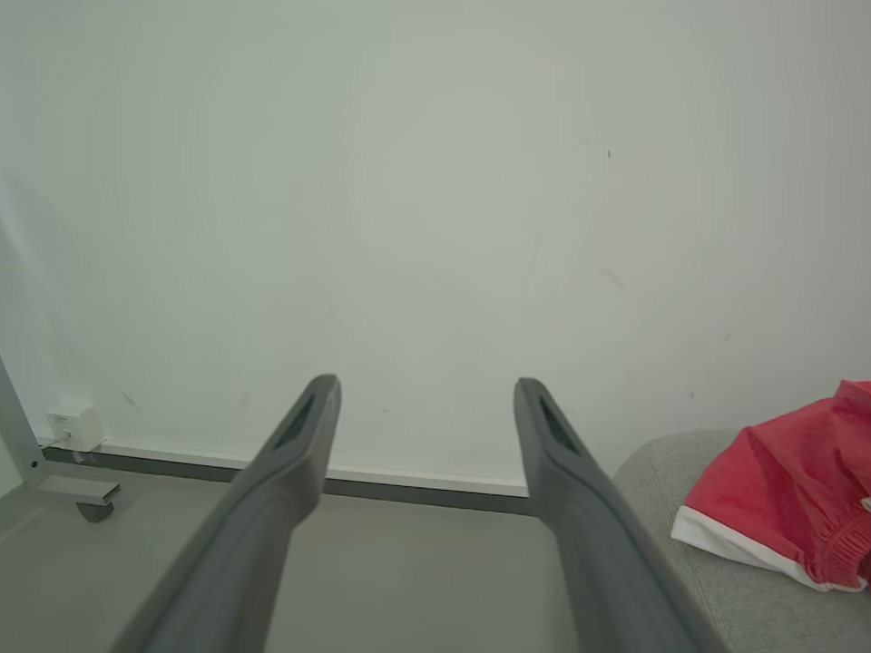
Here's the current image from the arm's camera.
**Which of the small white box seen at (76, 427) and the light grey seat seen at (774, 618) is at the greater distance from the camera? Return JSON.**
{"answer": "small white box"}

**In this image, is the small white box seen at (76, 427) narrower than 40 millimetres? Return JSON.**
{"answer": false}

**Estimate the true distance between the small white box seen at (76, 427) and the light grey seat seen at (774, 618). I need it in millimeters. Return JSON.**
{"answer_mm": 1138}

